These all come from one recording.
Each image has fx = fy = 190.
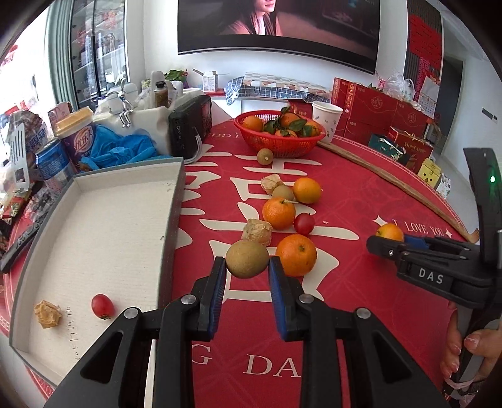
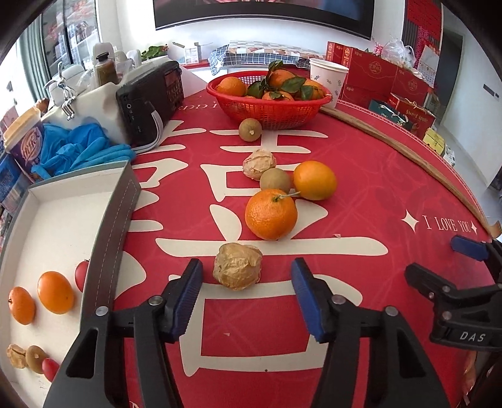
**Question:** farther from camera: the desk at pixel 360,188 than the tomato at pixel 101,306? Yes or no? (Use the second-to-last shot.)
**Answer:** yes

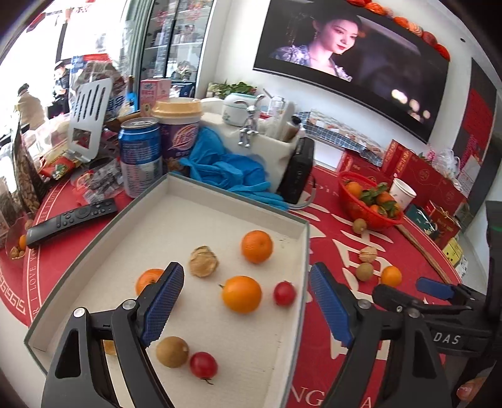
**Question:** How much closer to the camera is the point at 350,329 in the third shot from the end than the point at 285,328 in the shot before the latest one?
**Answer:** 41 millimetres

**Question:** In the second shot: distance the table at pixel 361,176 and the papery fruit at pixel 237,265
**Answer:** 165 millimetres

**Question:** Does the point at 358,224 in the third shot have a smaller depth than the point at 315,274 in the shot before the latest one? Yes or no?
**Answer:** no

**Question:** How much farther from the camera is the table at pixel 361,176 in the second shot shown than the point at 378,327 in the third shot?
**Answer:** 126 millimetres

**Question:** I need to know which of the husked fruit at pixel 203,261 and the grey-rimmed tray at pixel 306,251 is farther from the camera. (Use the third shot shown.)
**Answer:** the grey-rimmed tray

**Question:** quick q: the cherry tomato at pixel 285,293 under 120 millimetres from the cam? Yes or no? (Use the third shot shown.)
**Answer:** no

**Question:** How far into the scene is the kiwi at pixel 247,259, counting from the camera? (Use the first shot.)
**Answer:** 110 millimetres

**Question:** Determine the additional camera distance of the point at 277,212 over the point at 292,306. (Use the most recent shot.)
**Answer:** 79 millimetres

